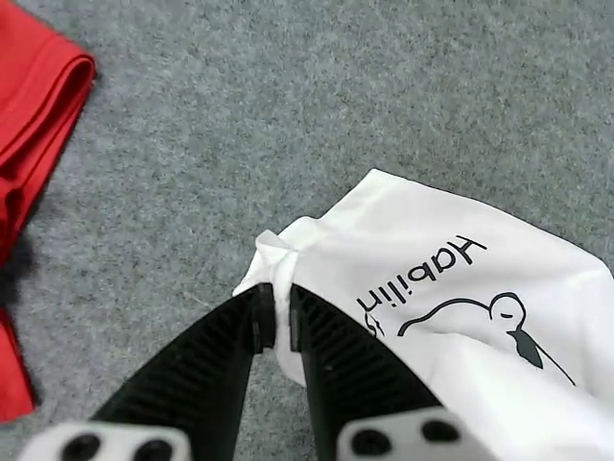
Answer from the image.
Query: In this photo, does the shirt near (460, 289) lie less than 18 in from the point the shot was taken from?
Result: yes
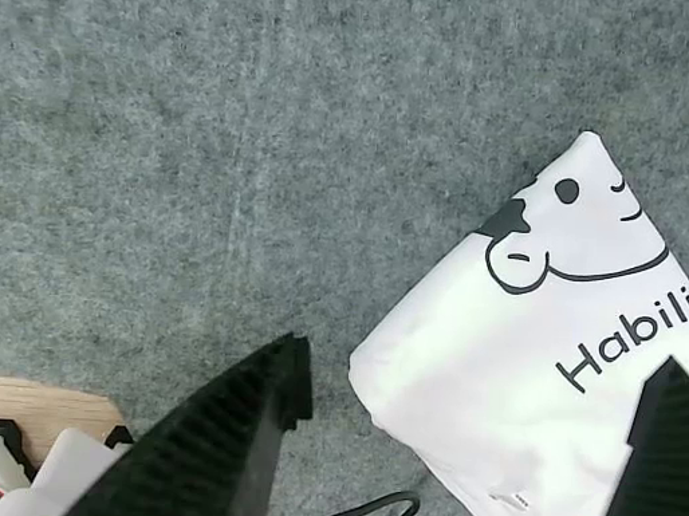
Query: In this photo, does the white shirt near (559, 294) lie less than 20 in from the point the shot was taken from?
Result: yes
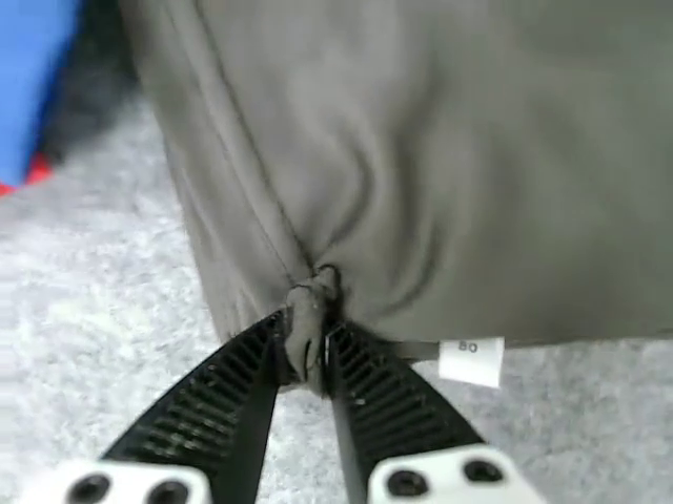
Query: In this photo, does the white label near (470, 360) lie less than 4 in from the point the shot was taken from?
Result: no
